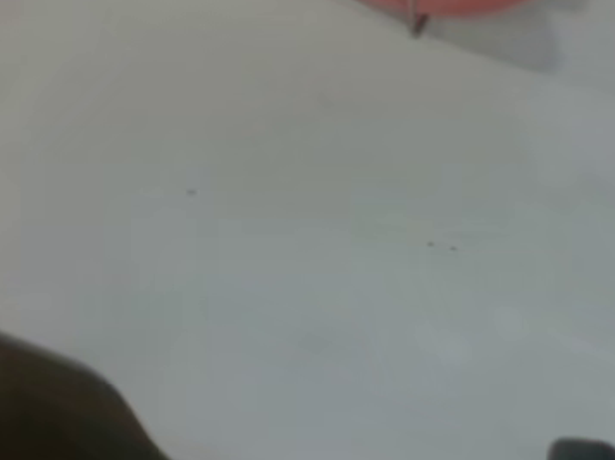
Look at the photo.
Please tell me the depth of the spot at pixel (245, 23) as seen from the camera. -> 47.9 cm
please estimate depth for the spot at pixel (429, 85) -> 46.7 cm
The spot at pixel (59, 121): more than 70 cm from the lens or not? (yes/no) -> no
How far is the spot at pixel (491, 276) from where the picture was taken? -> 43.4 cm
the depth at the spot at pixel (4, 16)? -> 48.1 cm
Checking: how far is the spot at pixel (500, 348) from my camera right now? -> 42.2 cm
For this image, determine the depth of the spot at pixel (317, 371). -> 42.0 cm
